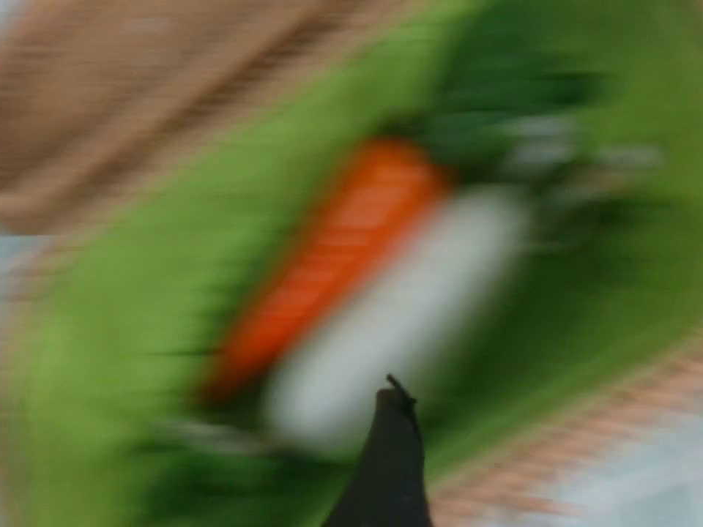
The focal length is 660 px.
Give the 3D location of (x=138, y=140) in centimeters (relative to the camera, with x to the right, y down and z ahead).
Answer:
(-8.5, -4.9, 26.4)

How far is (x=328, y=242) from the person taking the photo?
0.264m

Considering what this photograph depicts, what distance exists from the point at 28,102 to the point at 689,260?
1.049 ft

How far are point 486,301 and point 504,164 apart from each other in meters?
0.055

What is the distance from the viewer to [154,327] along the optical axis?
10.73 inches

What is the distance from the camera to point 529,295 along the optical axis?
0.868ft

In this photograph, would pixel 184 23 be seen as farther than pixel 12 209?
Yes

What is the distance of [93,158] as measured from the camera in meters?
0.266

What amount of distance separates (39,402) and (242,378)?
0.078m

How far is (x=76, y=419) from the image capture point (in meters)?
0.252

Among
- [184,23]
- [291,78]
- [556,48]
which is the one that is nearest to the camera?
[291,78]

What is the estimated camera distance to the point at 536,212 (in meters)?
0.268

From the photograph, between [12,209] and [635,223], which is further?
[12,209]

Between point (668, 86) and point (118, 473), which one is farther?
point (118, 473)

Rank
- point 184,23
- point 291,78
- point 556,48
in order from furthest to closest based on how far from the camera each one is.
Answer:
point 184,23
point 556,48
point 291,78

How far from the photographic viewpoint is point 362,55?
0.210 meters

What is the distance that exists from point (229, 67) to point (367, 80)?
0.190ft

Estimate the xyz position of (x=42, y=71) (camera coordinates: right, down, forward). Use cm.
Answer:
(-16.3, -10.1, 35.0)

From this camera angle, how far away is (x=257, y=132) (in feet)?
0.734

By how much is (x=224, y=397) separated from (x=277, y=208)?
0.084 meters

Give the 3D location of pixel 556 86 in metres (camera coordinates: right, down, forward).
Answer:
(0.076, -0.066, 0.246)

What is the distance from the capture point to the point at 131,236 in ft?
0.782

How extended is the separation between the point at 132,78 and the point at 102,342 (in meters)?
0.152
